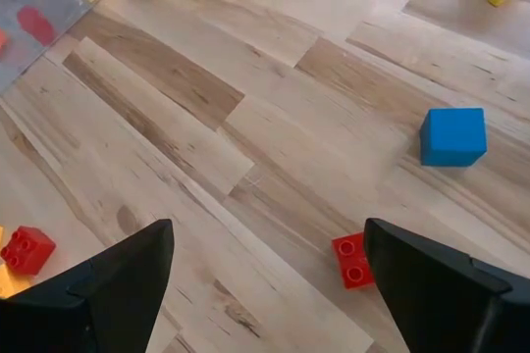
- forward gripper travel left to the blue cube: 9.6 cm
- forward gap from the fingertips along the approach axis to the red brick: 7.3 cm
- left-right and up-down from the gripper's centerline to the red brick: right by 5.8 cm and down by 6.4 cm
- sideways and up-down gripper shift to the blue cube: right by 12.0 cm and up by 1.0 cm
